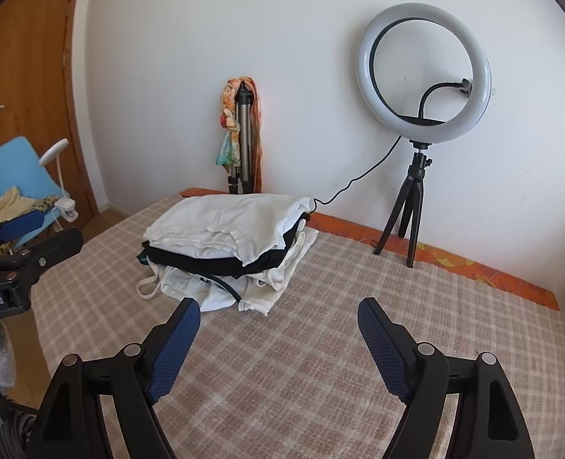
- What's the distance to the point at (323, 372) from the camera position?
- About 247 millimetres.
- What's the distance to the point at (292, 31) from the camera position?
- About 391 millimetres.
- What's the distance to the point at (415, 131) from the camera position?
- About 330 millimetres.
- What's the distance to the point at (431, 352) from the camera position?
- About 64 millimetres.
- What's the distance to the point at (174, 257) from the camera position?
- About 359 millimetres.
